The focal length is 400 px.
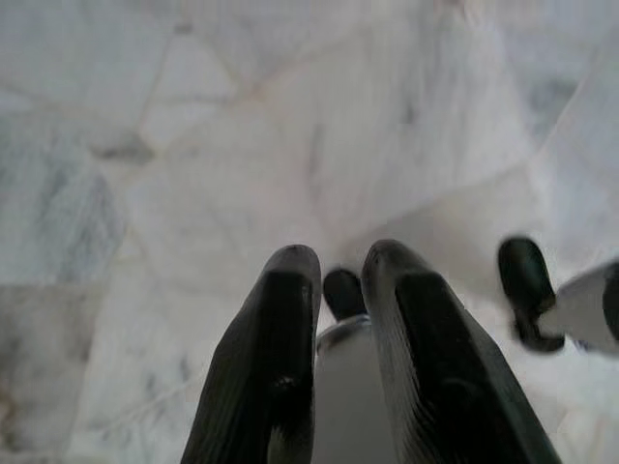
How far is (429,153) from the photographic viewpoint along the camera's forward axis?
2.144ft

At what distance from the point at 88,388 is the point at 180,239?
1.085 feet

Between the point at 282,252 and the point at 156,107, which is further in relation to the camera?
the point at 156,107

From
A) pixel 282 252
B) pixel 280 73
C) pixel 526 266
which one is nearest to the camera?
pixel 282 252

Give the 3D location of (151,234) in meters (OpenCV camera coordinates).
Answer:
(-0.286, 0.006, 0.696)

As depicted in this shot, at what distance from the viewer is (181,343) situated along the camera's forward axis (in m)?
0.695

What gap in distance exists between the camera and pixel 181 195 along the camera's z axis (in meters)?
0.690

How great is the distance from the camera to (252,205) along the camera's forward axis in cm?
68.0

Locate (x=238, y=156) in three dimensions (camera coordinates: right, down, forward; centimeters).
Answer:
(-12.8, -13.1, 68.0)

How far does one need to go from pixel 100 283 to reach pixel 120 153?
240 millimetres

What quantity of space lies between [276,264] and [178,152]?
0.664 metres

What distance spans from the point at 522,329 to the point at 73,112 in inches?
35.55

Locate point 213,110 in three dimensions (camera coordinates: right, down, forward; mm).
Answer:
(-174, -211, 685)

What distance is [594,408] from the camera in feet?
2.083

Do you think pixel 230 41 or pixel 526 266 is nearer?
pixel 526 266

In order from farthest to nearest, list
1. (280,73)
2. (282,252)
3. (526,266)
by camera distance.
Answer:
(280,73) > (526,266) > (282,252)

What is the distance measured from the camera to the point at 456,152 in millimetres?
650

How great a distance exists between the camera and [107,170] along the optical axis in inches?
28.00

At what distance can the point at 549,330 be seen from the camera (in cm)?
53.9

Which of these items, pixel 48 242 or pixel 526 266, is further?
pixel 48 242

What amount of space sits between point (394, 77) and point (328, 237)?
29.1cm

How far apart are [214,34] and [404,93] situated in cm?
34.9

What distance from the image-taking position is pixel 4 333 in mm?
744
